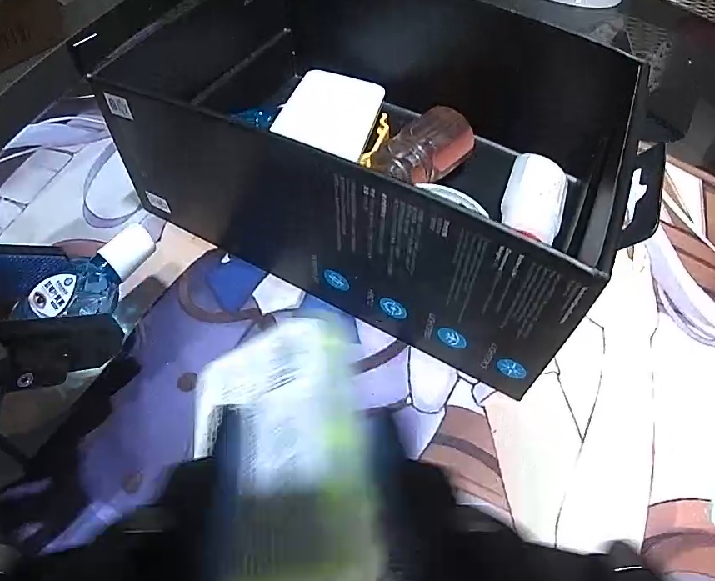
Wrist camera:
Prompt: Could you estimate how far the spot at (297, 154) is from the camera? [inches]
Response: 5.1 in

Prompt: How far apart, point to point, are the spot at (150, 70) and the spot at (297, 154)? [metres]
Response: 0.093 m

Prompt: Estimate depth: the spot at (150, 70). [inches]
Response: 6.9 in

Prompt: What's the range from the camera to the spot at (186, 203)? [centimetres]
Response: 18.5 cm

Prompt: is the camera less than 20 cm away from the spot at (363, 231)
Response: yes

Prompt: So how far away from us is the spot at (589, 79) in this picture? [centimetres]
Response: 18.0 cm

